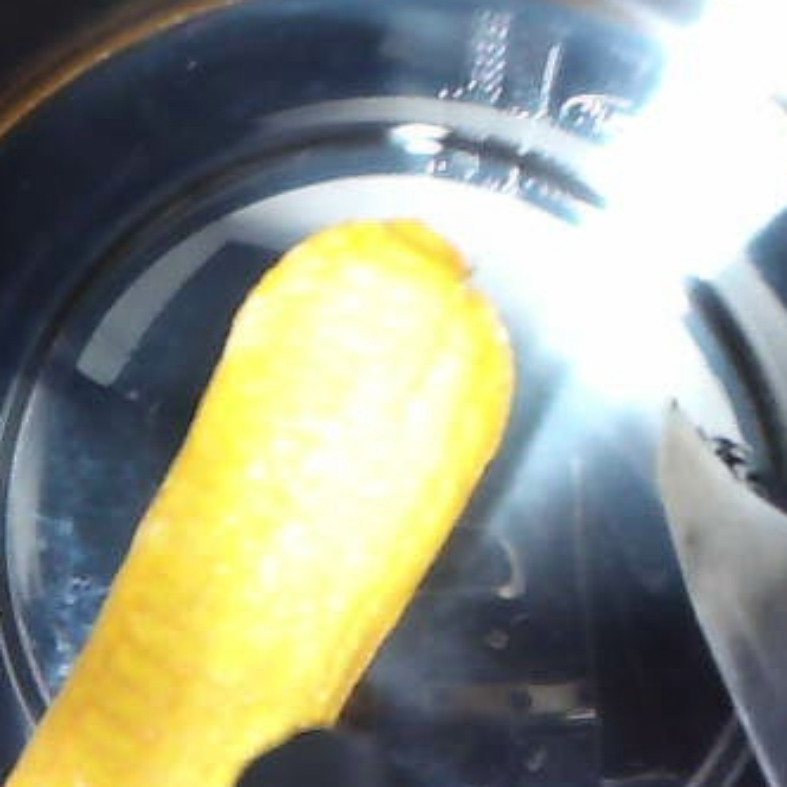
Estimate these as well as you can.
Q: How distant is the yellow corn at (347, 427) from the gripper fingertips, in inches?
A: 0.3 inches.
